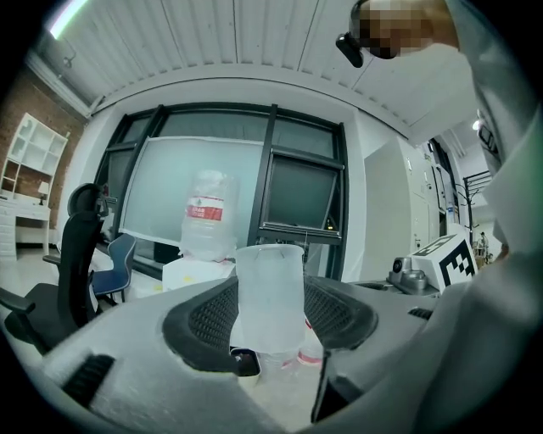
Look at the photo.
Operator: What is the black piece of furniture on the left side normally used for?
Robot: It is a chair, used for sitting on.
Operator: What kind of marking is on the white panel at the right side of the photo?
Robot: A black-and-white square marker pattern
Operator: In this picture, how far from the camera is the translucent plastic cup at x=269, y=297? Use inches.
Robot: From the viewpoint of this photo, the translucent plastic cup at x=269, y=297 is 3.4 inches away.
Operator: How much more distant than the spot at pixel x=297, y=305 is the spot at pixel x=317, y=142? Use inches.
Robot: From the camera, the spot at pixel x=317, y=142 is more distant than the spot at pixel x=297, y=305 by 56.5 inches.
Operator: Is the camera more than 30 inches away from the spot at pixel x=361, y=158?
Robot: Yes
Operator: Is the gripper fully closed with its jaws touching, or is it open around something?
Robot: Open around something
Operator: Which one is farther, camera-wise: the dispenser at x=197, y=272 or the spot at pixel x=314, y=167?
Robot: Between the dispenser at x=197, y=272 and the spot at pixel x=314, y=167, the more distant from the lens is the spot at pixel x=314, y=167.
